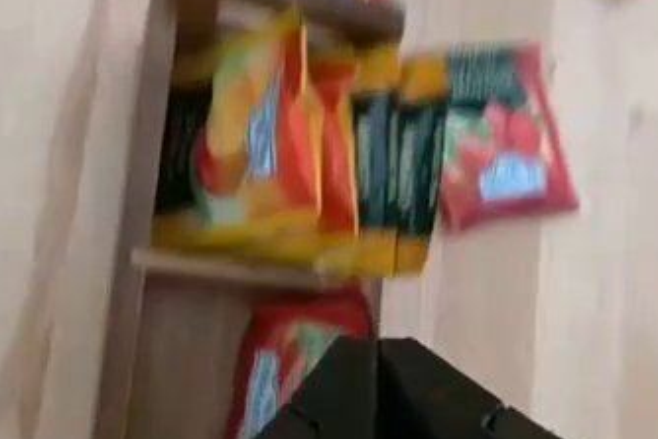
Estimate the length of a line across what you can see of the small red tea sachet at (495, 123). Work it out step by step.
True span ~ 7.1 cm
Edges: (484, 52), (511, 215)
Apparent span = sqrt((511 - 484)**2 + (215 - 52)**2) = 165 px
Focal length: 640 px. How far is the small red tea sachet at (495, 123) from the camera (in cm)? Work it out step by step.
Depth = focal length * true span / apparent span = 640 * 7.1 / 165 = 27.5 cm
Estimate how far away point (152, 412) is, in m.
0.213
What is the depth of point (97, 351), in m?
0.211
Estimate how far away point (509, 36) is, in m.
0.280
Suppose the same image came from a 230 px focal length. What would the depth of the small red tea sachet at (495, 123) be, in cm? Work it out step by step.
Depth = focal length * true span / apparent span = 230 * 7.1 / 165 = 9.9 cm
